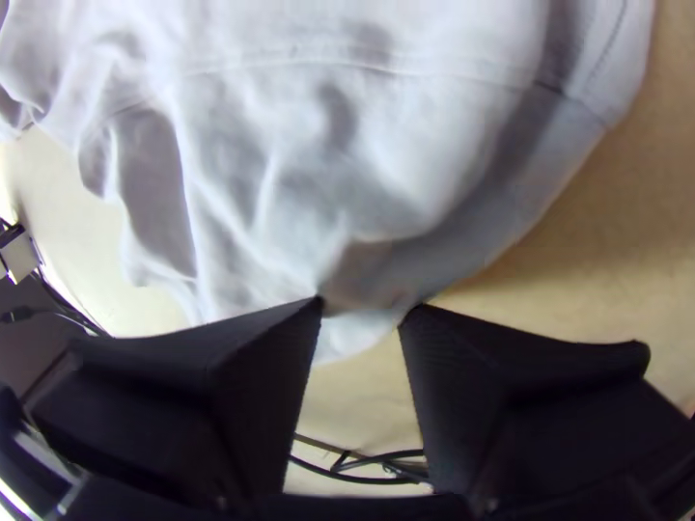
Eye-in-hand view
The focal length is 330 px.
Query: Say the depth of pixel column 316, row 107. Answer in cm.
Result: 8.4 cm
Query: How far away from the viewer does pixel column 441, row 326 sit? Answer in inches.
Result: 2.9 in
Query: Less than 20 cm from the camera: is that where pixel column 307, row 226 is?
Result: Yes
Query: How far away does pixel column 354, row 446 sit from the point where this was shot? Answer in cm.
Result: 22.8 cm
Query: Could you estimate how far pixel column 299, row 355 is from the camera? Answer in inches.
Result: 3.5 in
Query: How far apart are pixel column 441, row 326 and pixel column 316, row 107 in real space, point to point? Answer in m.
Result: 0.066 m
